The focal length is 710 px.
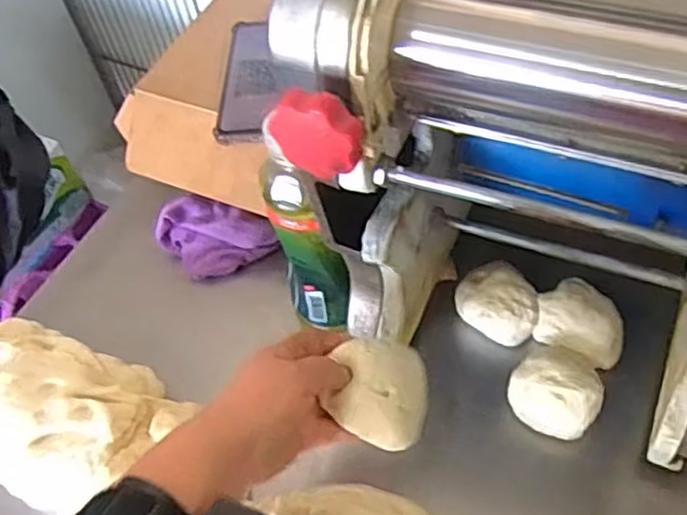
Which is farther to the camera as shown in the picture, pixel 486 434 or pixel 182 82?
pixel 182 82

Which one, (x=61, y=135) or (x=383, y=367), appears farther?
(x=61, y=135)

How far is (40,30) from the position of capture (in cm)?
127.0

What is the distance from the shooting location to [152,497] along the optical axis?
0.374 metres

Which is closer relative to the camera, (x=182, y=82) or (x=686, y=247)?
(x=686, y=247)

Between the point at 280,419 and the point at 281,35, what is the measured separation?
0.223 meters

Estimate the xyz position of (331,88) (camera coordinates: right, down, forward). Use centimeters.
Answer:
(-0.5, -8.1, 34.6)

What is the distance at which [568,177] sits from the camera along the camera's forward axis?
50.6 centimetres

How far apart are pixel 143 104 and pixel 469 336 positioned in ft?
1.286

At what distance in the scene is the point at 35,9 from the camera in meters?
1.251

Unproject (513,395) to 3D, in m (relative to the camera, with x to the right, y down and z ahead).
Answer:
(0.133, 0.108, 0.549)

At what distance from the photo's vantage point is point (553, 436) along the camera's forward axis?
0.535m

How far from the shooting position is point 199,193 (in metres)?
0.692

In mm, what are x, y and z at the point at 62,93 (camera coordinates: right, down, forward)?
(-511, -299, 1337)

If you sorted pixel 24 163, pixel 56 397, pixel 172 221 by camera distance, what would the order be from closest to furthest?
1. pixel 56 397
2. pixel 172 221
3. pixel 24 163

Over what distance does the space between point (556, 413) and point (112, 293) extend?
0.430 metres

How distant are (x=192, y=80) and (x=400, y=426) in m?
0.430

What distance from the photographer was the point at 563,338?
22.25 inches

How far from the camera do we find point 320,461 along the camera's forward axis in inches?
22.02

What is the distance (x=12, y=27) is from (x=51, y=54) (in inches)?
3.36

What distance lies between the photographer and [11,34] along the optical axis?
122.5 centimetres

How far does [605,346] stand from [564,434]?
8.0 centimetres

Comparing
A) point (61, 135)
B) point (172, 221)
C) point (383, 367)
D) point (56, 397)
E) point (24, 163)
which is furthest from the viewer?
point (61, 135)
